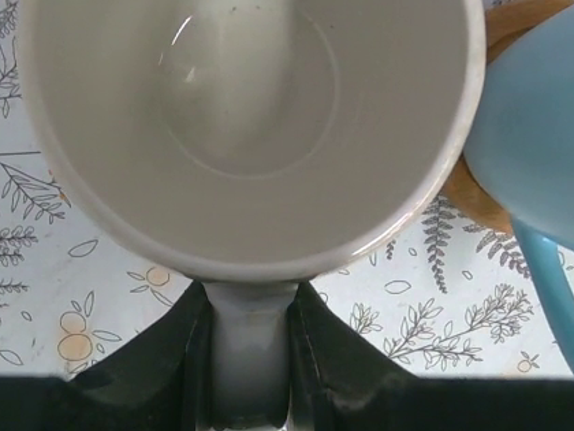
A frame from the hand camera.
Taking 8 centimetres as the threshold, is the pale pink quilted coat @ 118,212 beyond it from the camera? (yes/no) No pale pink quilted coat visible.
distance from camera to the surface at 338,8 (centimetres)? 12.9 centimetres.
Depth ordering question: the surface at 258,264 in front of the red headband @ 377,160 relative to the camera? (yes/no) Not visible.
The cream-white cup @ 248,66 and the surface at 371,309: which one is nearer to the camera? The cream-white cup @ 248,66.
